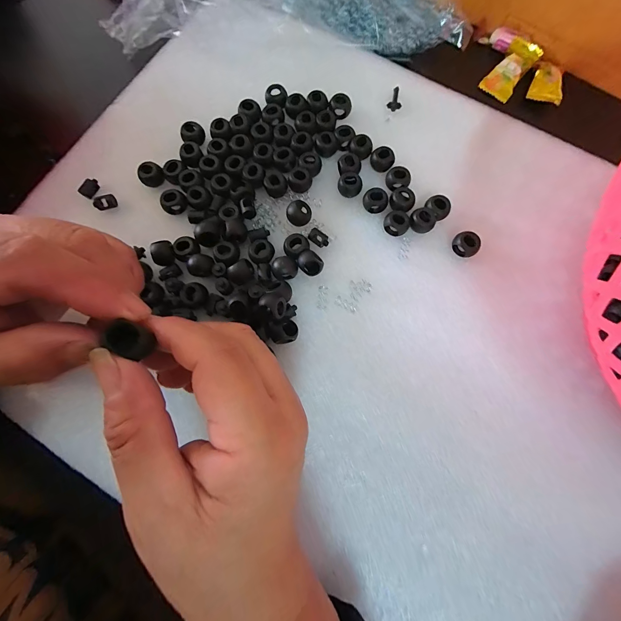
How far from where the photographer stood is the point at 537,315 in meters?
0.208

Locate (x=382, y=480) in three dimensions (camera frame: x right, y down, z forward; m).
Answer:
(0.044, 0.104, 0.190)

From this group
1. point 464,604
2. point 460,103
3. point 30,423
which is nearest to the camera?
point 464,604

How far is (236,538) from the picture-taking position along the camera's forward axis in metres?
0.106

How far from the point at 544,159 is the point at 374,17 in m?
0.191

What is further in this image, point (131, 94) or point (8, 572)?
point (131, 94)

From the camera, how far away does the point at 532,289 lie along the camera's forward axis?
0.212 m

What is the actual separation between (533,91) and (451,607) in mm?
373

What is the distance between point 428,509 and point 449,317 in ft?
0.387

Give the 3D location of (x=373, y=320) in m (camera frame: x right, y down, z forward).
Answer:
(0.043, 0.006, 0.209)

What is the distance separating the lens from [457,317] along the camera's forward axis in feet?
0.683

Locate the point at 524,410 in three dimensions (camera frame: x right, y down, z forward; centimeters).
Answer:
(13.5, 6.3, 19.4)

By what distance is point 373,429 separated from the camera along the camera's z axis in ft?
0.644

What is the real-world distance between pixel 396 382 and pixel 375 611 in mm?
125

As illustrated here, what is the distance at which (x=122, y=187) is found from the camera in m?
0.231

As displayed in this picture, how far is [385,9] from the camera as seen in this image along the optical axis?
25.9cm

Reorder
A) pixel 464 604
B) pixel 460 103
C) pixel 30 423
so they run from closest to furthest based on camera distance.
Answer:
pixel 464 604 < pixel 30 423 < pixel 460 103

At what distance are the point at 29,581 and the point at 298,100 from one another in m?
0.349

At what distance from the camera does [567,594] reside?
0.562ft

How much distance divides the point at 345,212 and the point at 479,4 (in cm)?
23.7

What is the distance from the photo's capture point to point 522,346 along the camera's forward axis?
8.04 inches

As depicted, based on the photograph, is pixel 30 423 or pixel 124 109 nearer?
pixel 30 423
